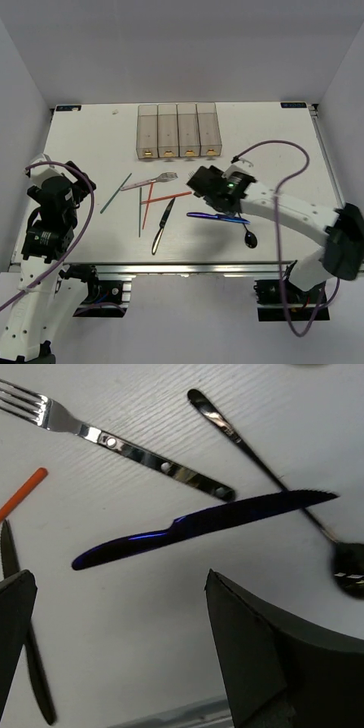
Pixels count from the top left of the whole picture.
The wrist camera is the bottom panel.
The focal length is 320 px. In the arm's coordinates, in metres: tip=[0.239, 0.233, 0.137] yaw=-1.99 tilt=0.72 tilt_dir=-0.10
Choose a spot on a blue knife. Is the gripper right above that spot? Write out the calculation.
Blue knife: at (199, 528)
Where the gripper would land: (166, 536)
Gap right in the picture ≈ 0.027 m
Gap up in the picture ≈ 0.009 m
Picture right, in the arm's axes = (cos(yaw), sin(yaw)) = (cos(-1.99), sin(-1.99)) = (-0.407, -0.913)
Picture up, in the arm's axes = (-sin(yaw), cos(yaw)) = (0.913, -0.407)
Move = gap right · picture right + gap up · picture up = 0.027 · (-0.407, -0.913) + 0.009 · (0.913, -0.407) = (-0.003, -0.028) m
Goal = tip + move = (0.239, 0.233) + (-0.003, -0.028) = (0.236, 0.205) m
Distance to move = √((-0.003)² + (-0.028)²) = 0.028 m
Lined up (within 0.02 m)? 0.028 ≥ 0.02, so no
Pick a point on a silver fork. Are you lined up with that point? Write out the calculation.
Silver fork: at (110, 441)
Where the gripper would land: (166, 536)
Gap right in the picture ≈ -0.045 m
Gap up in the picture ≈ 0.075 m
Picture right, in the arm's axes = (cos(yaw), sin(yaw)) = (cos(-1.99), sin(-1.99)) = (-0.407, -0.913)
Picture up, in the arm's axes = (-sin(yaw), cos(yaw)) = (0.913, -0.407)
Move = gap right · picture right + gap up · picture up = -0.045 · (-0.407, -0.913) + 0.075 · (0.913, -0.407) = (0.087, 0.011) m
Goal = tip + move = (0.239, 0.233) + (0.087, 0.011) = (0.326, 0.244) m
Distance to move = √(0.087² + 0.011²) = 0.088 m
Lined up (within 0.02 m)? 0.088 ≥ 0.02, so no
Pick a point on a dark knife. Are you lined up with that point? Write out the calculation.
Dark knife: at (34, 664)
Where the gripper would land: (166, 536)
Gap right in the picture ≈ -0.131 m
Gap up in the picture ≈ -0.139 m
Picture right, in the arm's axes = (cos(yaw), sin(yaw)) = (cos(-1.99), sin(-1.99)) = (-0.407, -0.913)
Picture up, in the arm's axes = (-sin(yaw), cos(yaw)) = (0.913, -0.407)
Move = gap right · picture right + gap up · picture up = -0.131 · (-0.407, -0.913) + (-0.139) · (0.913, -0.407) = (-0.074, 0.176) m
Goal = tip + move = (0.239, 0.233) + (-0.074, 0.176) = (0.165, 0.409) m
Distance to move = √((-0.074)² + 0.176²) = 0.191 m
Lined up (within 0.02 m)? 0.191 ≥ 0.02, so no
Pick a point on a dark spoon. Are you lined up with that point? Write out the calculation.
Dark spoon: at (360, 571)
Where the gripper would land: (166, 536)
Gap right in the picture ≈ 0.145 m
Gap up in the picture ≈ -0.018 m
Picture right, in the arm's axes = (cos(yaw), sin(yaw)) = (cos(-1.99), sin(-1.99)) = (-0.407, -0.913)
Picture up, in the arm's axes = (-sin(yaw), cos(yaw)) = (0.913, -0.407)
Move = gap right · picture right + gap up · picture up = 0.145 · (-0.407, -0.913) + (-0.018) · (0.913, -0.407) = (-0.075, -0.125) m
Goal = tip + move = (0.239, 0.233) + (-0.075, -0.125) = (0.164, 0.108) m
Distance to move = √((-0.075)² + (-0.125)²) = 0.146 m
Lined up (within 0.02 m)? 0.146 ≥ 0.02, so no
